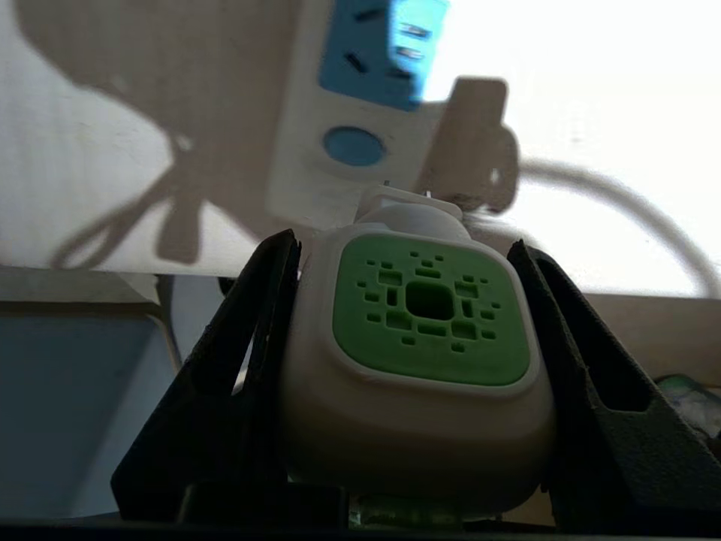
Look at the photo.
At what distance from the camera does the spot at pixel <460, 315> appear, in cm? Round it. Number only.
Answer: 8
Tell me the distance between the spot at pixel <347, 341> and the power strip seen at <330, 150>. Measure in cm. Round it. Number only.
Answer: 14
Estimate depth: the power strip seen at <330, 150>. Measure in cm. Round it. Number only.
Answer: 20
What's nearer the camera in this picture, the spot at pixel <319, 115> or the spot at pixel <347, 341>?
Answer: spot at pixel <347, 341>
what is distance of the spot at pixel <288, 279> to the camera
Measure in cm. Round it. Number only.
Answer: 10
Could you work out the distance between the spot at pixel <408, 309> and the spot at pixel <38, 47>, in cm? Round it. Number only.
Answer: 18
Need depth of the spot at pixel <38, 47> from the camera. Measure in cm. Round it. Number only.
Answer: 18
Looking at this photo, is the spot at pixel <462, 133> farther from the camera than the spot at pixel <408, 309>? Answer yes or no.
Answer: yes
